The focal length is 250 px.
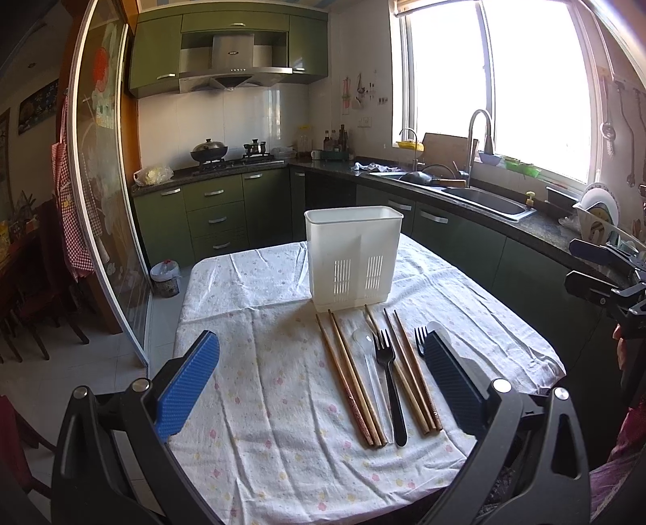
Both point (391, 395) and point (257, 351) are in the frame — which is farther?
point (257, 351)

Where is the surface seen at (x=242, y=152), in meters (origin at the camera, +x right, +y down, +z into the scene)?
(-0.768, -1.088, 2.164)

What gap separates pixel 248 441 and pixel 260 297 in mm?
273

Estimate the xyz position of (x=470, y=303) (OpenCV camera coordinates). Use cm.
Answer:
(28.9, 7.5, 41.4)

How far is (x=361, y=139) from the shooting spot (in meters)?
1.885

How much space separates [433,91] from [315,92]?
131.8 centimetres

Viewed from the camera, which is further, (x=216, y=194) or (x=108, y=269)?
(x=216, y=194)

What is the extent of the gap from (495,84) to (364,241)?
1476mm

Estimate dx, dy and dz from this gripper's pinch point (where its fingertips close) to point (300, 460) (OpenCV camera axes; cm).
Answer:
(-2.1, 16.6, 6.5)

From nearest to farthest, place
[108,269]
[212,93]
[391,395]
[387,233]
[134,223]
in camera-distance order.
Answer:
[391,395]
[387,233]
[108,269]
[134,223]
[212,93]

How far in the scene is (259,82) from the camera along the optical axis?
5.897 ft

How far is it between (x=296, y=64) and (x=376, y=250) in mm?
2185

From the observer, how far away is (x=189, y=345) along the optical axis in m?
0.334

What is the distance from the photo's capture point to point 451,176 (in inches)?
45.90

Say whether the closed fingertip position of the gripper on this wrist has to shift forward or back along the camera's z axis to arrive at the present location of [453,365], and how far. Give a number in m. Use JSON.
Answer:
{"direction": "back", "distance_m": 0.048}

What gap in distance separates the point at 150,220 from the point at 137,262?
0.330 meters

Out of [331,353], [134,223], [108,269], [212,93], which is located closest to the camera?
[331,353]

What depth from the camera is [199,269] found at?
545mm

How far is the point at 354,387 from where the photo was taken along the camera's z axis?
280 millimetres

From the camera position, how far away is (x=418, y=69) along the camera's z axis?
1.267 metres

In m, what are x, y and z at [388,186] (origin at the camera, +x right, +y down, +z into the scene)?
(0.300, -0.346, 1.039)

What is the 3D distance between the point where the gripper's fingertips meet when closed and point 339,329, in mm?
249

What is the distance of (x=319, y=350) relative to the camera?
33.4 cm

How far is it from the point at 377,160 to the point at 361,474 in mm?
1956

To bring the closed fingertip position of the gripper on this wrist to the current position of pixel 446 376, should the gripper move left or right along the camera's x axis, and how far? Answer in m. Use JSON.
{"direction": "right", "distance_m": 0.052}

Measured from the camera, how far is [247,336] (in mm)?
358

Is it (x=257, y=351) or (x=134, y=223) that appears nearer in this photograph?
(x=257, y=351)
